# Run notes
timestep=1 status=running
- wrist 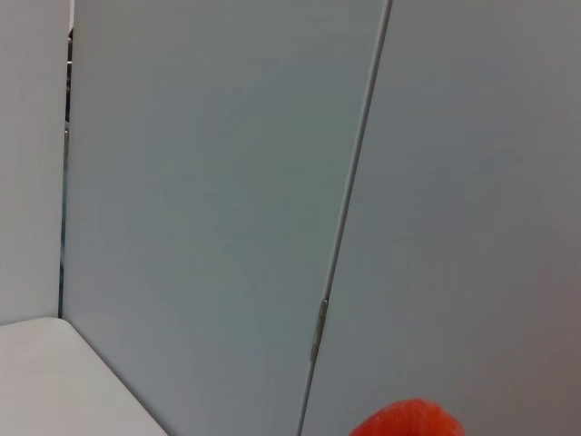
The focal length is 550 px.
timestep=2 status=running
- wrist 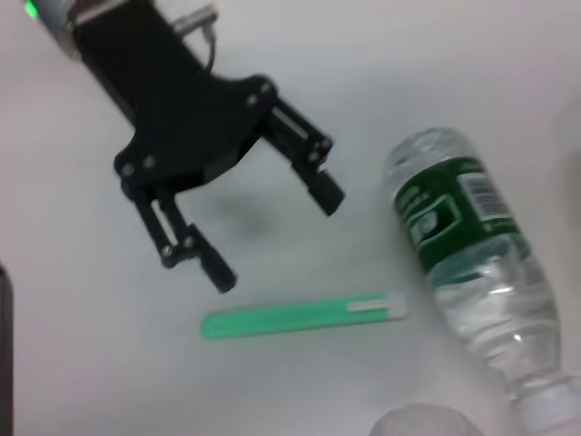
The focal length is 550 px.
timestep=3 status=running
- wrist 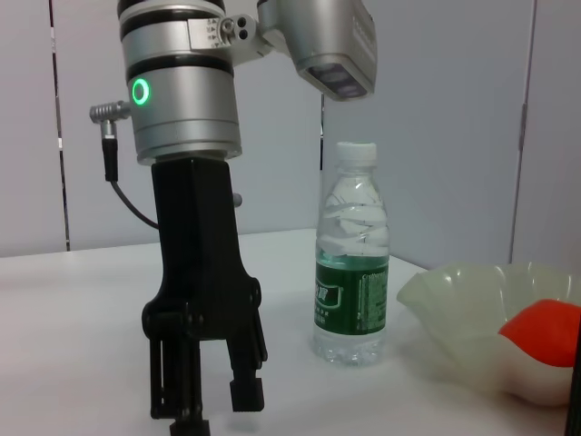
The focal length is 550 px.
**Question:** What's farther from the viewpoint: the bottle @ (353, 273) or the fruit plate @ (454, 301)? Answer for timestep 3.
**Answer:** fruit plate

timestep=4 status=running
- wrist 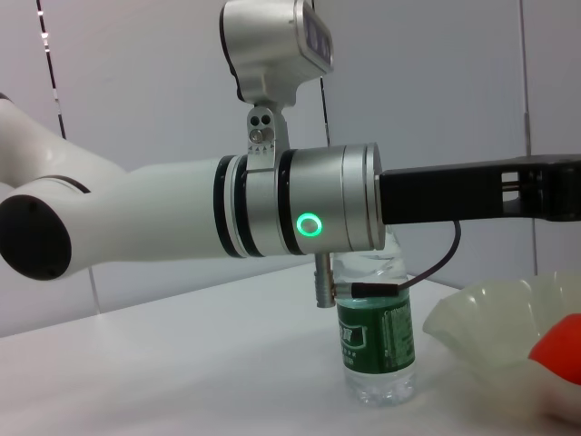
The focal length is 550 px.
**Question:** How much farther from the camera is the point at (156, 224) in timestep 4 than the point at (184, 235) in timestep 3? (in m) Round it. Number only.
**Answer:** 0.05

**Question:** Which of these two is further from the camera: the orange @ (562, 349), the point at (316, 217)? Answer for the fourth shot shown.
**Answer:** orange @ (562, 349)

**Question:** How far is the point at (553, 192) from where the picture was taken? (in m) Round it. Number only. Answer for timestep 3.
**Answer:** 0.54

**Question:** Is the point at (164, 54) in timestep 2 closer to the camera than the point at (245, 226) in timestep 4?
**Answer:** yes

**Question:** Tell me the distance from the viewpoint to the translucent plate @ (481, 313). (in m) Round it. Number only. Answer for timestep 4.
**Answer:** 0.50

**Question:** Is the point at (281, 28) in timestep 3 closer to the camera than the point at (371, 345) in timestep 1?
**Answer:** yes

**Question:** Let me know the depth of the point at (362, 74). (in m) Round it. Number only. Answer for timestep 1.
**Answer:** 0.31

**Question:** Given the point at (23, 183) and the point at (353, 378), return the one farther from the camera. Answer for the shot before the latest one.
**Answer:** point at (23, 183)

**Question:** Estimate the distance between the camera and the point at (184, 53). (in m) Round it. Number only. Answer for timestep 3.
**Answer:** 0.28

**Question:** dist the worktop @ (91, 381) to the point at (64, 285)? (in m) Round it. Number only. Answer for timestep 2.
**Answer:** 0.07

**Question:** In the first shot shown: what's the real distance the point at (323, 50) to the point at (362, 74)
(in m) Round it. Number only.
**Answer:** 0.03

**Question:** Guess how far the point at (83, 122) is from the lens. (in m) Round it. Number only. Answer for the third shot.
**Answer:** 0.77

